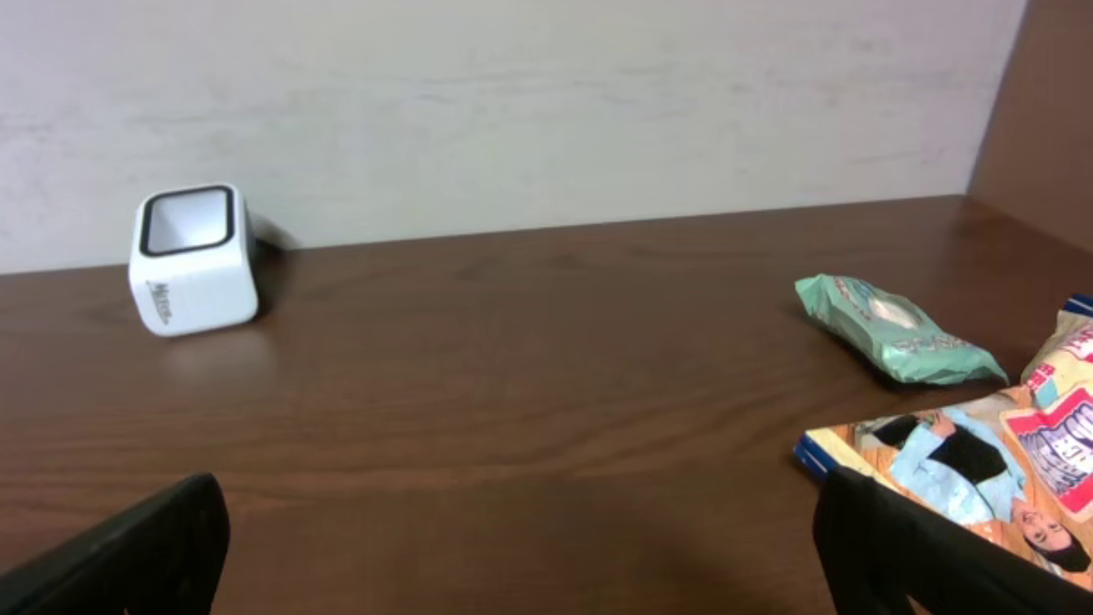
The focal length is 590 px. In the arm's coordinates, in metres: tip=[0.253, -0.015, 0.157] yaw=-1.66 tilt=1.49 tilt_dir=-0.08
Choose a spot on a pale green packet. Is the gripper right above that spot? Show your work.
Pale green packet: at (870, 316)
Spot straight below the gripper: below the picture
Gap right in the picture ≈ 0.231 m
Gap up in the picture ≈ 0.277 m
Picture right, in the arm's axes = (cos(yaw), sin(yaw)) = (cos(-1.66), sin(-1.66)) = (-0.089, -0.996)
Picture up, in the arm's axes = (-sin(yaw), cos(yaw)) = (0.996, -0.089)
Move = gap right × picture right + gap up × picture up = 0.231 × (-0.089, -0.996) + 0.277 × (0.996, -0.089) = (0.255, -0.255) m
Goal = tip + move = (0.253, -0.015) + (0.255, -0.255) = (0.508, -0.270) m
Length of the move = √(0.255² + (-0.255)²) = 0.361 m
Lined up (within 0.02 m)? 0.361 ≥ 0.02, so no
